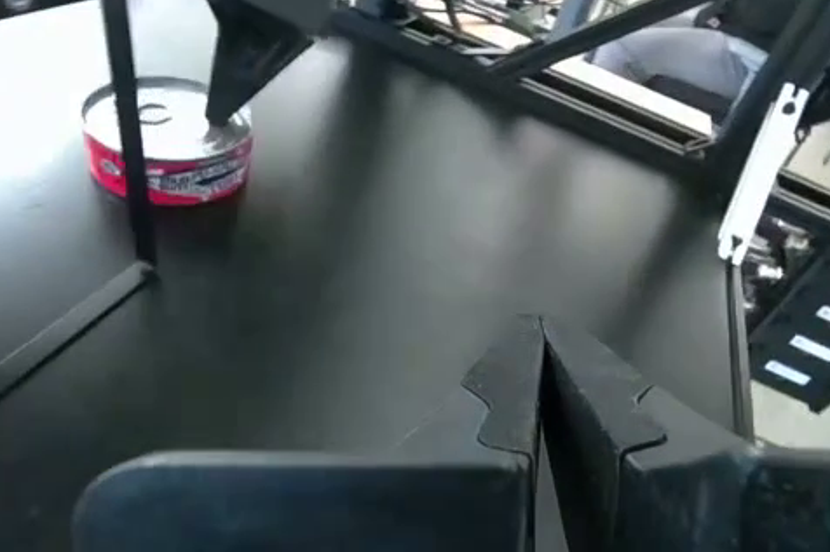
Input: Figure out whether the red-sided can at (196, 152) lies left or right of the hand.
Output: left
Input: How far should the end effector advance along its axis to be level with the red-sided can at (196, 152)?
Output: 20 centimeters
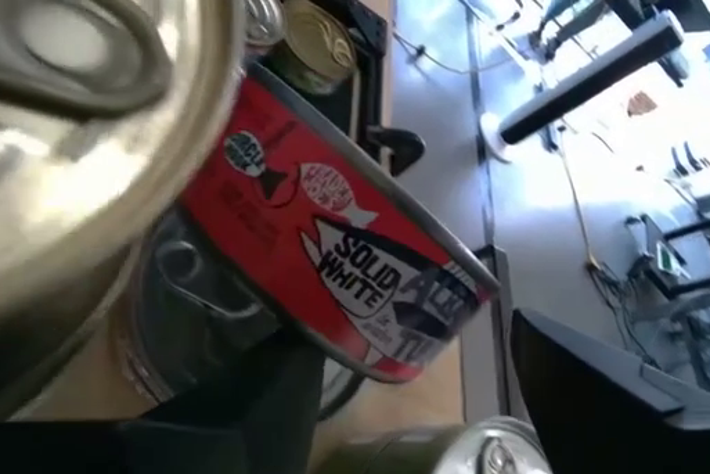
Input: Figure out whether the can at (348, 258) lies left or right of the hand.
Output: left
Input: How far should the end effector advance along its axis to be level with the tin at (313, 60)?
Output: 36 centimeters
